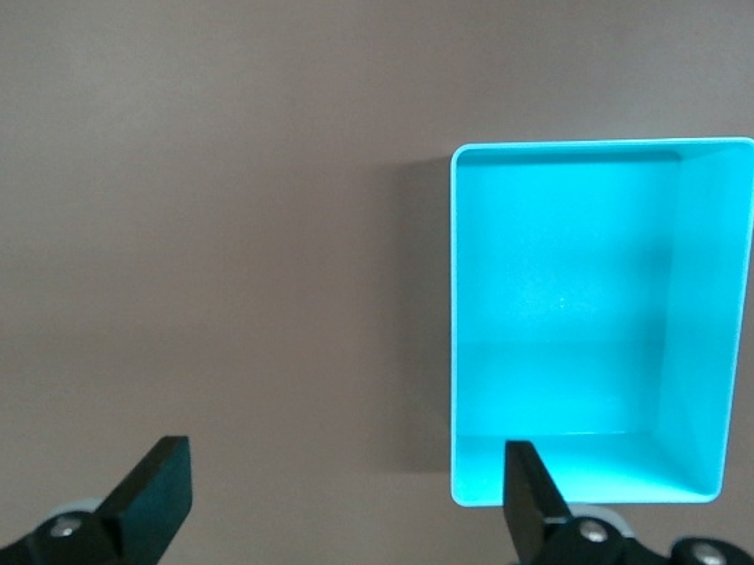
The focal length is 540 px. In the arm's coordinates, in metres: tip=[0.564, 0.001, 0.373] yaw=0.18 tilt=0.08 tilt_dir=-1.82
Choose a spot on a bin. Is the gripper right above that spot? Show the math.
Bin: pixel (600, 322)
Going straight down, the gripper lands at: (384, 246)
Error right in the picture ≈ 0.219 m
Error up in the picture ≈ -0.082 m
Picture right, in the arm's axes = (cos(yaw), sin(yaw)) = (cos(0.18), sin(0.18)) = (0.984, 0.179)
Picture up, in the arm's axes = (-sin(yaw), cos(yaw)) = (-0.179, 0.984)
Move = error right × picture right + error up × picture up = 0.219 × (0.984, 0.179) + (-0.082) × (-0.179, 0.984) = (0.230, -0.041) m
Goal = tip + move = (0.564, 0.001) + (0.230, -0.041) = (0.794, -0.040) m
Length of the move = √(0.230² + (-0.041)²) = 0.234 m
Lined up (within 0.02 m)? 0.234 ≥ 0.02, so no
